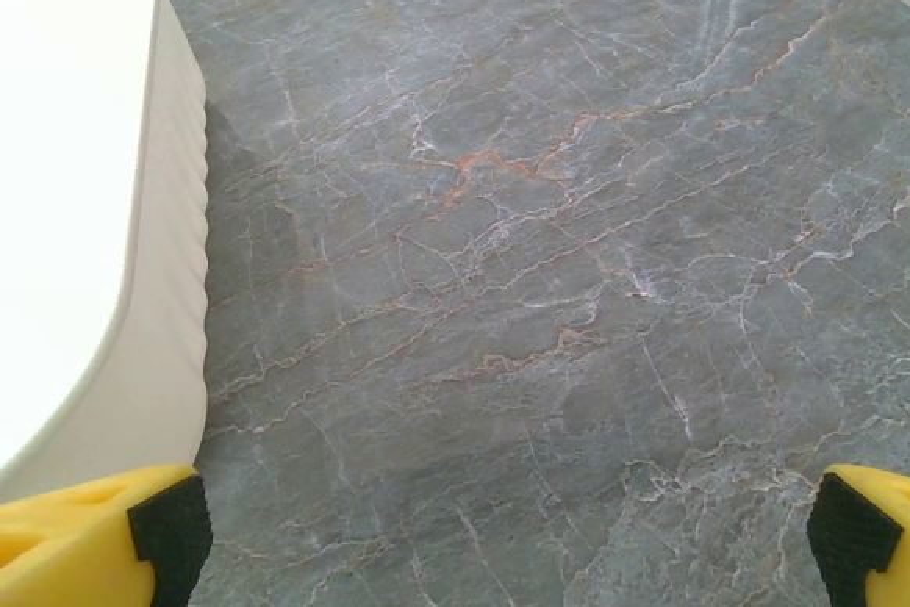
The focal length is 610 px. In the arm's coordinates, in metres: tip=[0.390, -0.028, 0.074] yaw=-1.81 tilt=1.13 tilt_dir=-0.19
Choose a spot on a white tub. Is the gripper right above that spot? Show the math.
White tub: pixel (102, 85)
Spot straight below the gripper: (535, 579)
Gap right in the image ≈ -0.107 m
Gap up in the image ≈ 0.107 m
Image right, in the arm's axes = (cos(yaw), sin(yaw)) = (cos(-1.81), sin(-1.81)) = (-0.237, -0.972)
Image up, in the arm's axes = (-sin(yaw), cos(yaw)) = (0.972, -0.237)
Move = gap right × image right + gap up × image up = -0.107 × (-0.237, -0.972) + 0.107 × (0.972, -0.237) = (0.129, 0.079) m
Goal = tip + move = (0.390, -0.028) + (0.129, 0.079) = (0.519, 0.051) m
Length of the move = √(0.129² + 0.079²) = 0.151 m
Lined up (within 0.02 m)? 0.151 ≥ 0.02, so no
